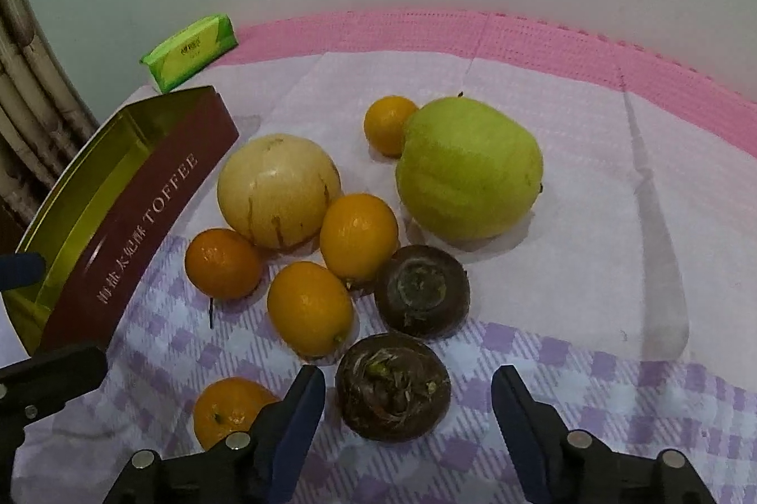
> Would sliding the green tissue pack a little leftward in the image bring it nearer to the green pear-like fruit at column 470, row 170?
No.
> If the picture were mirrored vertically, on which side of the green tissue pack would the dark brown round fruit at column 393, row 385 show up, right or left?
Right.
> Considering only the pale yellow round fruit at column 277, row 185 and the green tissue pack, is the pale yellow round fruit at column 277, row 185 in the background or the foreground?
The foreground.
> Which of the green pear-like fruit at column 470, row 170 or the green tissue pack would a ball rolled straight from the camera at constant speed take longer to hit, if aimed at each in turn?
The green tissue pack.
